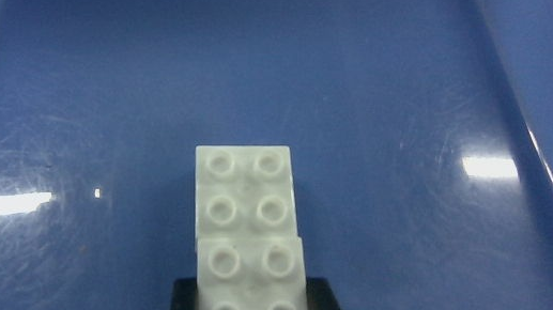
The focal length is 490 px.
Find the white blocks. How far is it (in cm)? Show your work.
Position in the image: (249, 228)
Endpoints: (196, 249), (302, 248)
Apparent size = √((302 − 196)² + (249 − 248)²) = 106 px
True size ≈ 3.2 cm
Distance from the camera = focal length × true size / apparent size = 490 × 3.2 / 106 = 14.8 cm
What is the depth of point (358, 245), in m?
0.174
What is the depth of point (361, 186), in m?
0.185
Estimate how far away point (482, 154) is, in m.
0.193
